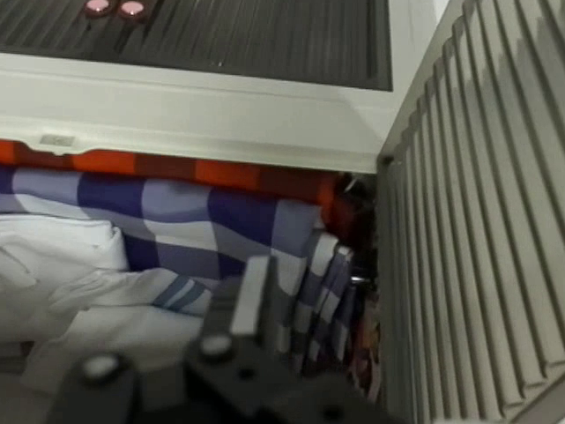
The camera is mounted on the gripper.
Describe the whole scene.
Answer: A close view looks down into a pale container or drawer holding folded cloths, some white and some checked in blue or orange. A ribbed panel stands along the right side, and another ribbed surface with two small pinkish round things on it is at the top. Part of a dark gripper, out of focus, shows at the bottom.
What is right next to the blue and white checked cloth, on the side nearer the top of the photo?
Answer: An orange and dark checked cloth
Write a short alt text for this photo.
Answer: A dark gripper reaches toward folded checked and plain cloths beside pale ribbed panels.
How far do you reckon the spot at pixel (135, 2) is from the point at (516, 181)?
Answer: I'd say 34.1cm.
